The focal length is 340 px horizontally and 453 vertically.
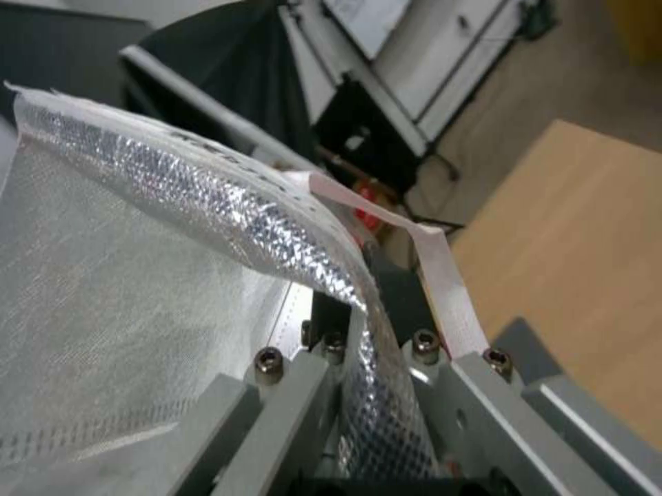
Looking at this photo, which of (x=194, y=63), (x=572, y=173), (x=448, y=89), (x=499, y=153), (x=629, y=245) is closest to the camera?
(x=629, y=245)

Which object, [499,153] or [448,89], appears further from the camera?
[448,89]

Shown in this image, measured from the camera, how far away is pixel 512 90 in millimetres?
2222

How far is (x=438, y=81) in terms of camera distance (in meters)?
2.58

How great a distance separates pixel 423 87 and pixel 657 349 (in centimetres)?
249.4

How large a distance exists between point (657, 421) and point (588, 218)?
23.5cm

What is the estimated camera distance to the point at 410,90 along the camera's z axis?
2.59 meters

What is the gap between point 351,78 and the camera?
239.8 centimetres

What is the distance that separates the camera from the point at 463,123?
8.439ft

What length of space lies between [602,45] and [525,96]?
0.41 meters

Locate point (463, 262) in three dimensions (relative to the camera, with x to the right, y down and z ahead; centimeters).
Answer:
(26.7, 1.6, 66.9)

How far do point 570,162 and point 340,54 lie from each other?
1977mm

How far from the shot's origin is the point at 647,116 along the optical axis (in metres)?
1.33

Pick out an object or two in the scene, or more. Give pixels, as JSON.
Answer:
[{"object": "strap handle", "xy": [442, 268]}]

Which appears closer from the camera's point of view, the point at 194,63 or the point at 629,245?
the point at 629,245

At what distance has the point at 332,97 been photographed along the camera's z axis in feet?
7.79

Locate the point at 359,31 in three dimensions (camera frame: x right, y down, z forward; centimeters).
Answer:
(18.1, -105.8, 211.8)

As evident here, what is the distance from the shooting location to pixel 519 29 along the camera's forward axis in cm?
247.1
